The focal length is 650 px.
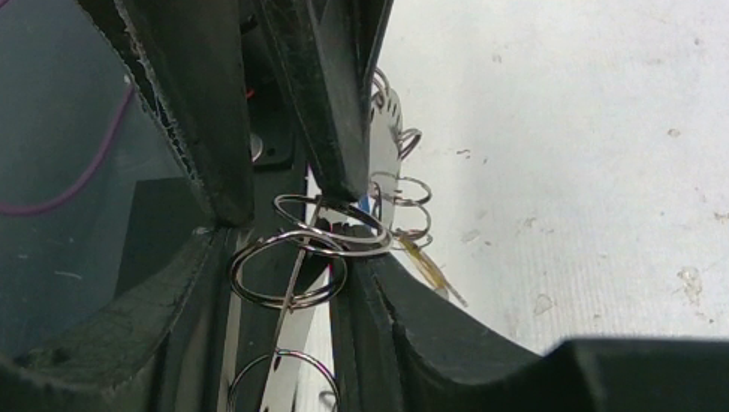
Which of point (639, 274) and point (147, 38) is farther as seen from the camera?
point (639, 274)

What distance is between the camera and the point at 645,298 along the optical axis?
385mm

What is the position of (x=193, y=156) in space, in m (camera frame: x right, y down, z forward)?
(-0.034, -0.010, 0.125)

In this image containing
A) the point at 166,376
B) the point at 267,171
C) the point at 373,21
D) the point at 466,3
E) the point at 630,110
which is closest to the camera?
the point at 166,376

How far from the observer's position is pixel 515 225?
1.371ft

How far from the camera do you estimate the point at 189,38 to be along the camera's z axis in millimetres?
128

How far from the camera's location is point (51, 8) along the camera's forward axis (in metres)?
0.601

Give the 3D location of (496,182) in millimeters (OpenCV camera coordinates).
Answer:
(84, -16, 434)

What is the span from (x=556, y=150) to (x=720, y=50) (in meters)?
0.132

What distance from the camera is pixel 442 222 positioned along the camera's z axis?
1.404ft

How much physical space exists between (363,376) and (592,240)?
1.137 ft

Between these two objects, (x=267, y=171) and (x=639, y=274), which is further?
(x=267, y=171)

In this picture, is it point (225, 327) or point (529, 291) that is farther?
point (529, 291)

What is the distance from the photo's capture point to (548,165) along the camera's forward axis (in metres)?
0.433

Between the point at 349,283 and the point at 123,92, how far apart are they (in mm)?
475

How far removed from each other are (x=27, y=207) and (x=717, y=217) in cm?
47.9

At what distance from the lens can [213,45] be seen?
0.136m

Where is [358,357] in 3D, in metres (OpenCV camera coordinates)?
(-0.001, 0.021, 0.092)

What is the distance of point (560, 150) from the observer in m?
0.437

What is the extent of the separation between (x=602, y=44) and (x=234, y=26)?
0.385m

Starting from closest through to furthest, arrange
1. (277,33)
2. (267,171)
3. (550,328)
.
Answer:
(277,33)
(550,328)
(267,171)

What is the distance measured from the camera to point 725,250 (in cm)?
39.0

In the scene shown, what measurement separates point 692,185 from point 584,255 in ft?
0.261
